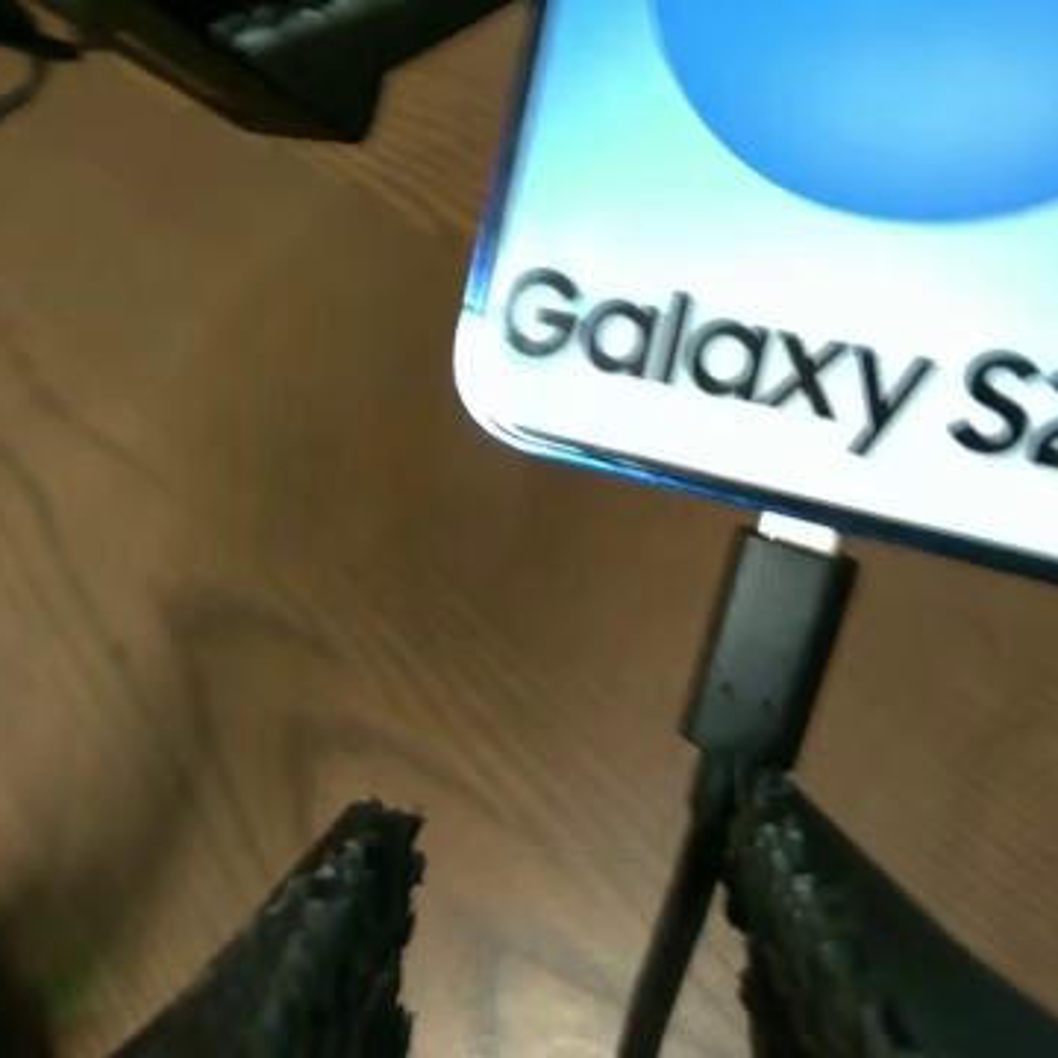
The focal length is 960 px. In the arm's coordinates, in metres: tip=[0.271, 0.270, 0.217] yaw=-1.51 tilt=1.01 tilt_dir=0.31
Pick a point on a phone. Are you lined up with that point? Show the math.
Phone: at (936, 274)
Where the gripper would land if lowered vertically: (815, 1016)
Offset right in the picture: about 0.046 m
Offset up in the picture: about 0.039 m
Picture right, in the arm's axes = (cos(yaw), sin(yaw)) = (cos(-1.51), sin(-1.51)) = (0.061, -0.998)
Picture up, in the arm's axes = (-sin(yaw), cos(yaw)) = (0.998, 0.061)
Move = offset right * picture right + offset up * picture up = 0.046 * (0.061, -0.998) + 0.039 * (0.998, 0.061) = (0.042, -0.044) m
Goal = tip + move = (0.271, 0.270) + (0.042, -0.044) = (0.313, 0.226) m
Length of the move = sqrt(0.042^2 + (-0.044)^2) = 0.061 m
Lined up (within 0.02 m)? 0.061 >= 0.02, so no
